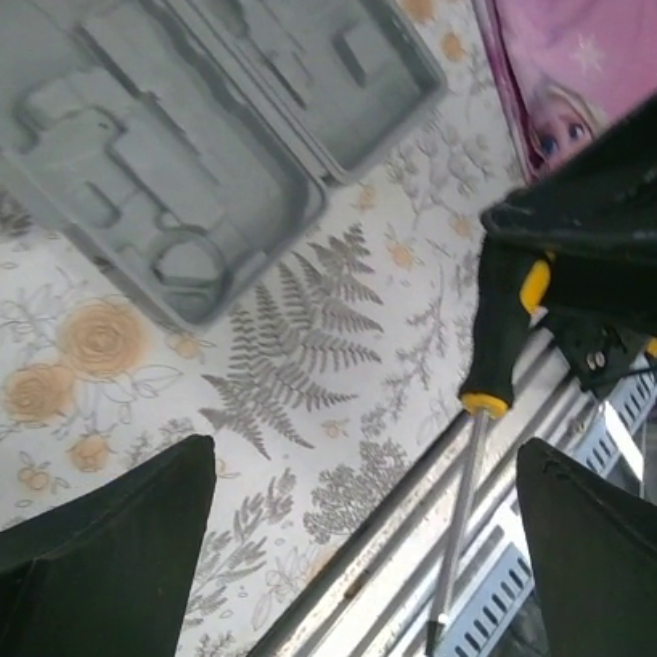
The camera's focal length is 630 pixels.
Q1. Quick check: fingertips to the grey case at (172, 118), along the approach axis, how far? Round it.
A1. 23 cm.

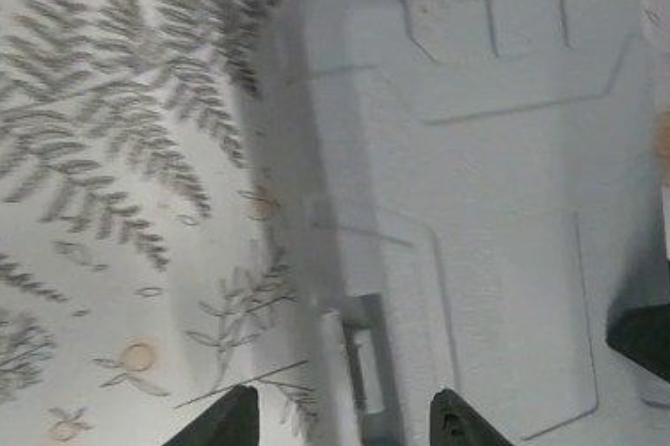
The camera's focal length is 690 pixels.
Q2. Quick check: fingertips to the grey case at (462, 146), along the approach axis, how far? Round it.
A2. 7 cm.

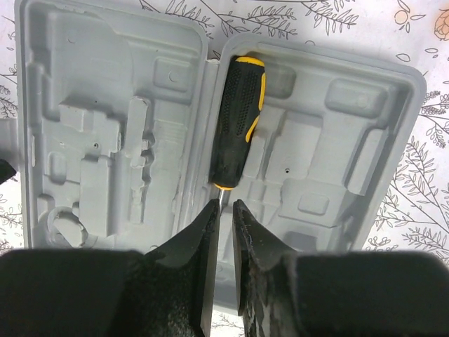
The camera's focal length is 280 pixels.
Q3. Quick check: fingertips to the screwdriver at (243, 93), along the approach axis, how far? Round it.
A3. 6 cm.

